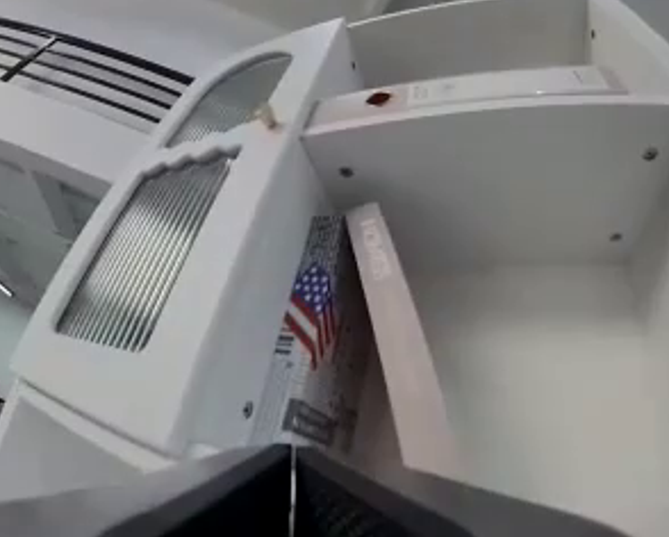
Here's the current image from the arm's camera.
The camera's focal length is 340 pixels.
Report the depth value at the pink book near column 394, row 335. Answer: 26.9 centimeters.
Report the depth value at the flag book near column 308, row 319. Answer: 30.4 centimeters.
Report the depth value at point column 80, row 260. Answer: 35.0 centimeters.
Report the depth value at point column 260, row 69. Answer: 50.6 centimeters.
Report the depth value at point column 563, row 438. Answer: 32.1 centimeters.
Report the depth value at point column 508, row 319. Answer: 41.9 centimeters.
